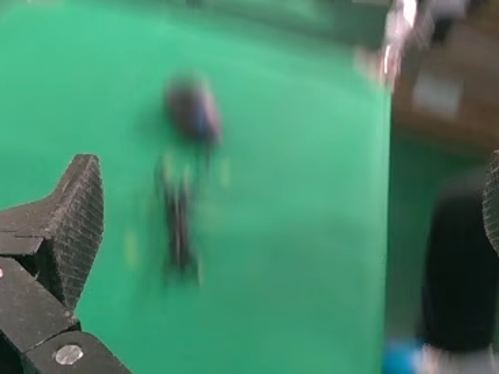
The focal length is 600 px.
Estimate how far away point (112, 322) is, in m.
0.396
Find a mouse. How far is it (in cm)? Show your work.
Position in the image: (190, 103)
Edge pixels: (167, 112), (218, 112)
Span in the image = 218 − 167 = 51 px
True span ≈ 4.7 cm
Depth = focal length × true span / span in the image = 600 × 4.7 / 51 = 55.3 cm
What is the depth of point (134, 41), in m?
0.596
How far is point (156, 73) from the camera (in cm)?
57.0
